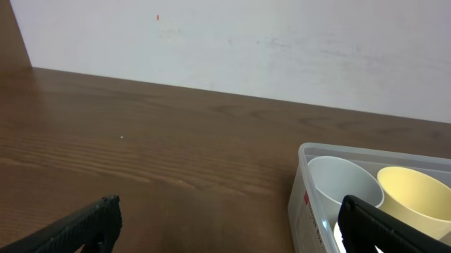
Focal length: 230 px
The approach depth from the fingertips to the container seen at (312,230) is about 65 mm.
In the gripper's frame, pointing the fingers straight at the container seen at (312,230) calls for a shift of 74 mm right and 94 mm down.
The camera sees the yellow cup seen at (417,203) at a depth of 253 mm.
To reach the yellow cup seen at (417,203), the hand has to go right.
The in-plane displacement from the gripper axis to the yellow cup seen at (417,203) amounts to 213 mm right and 116 mm down.
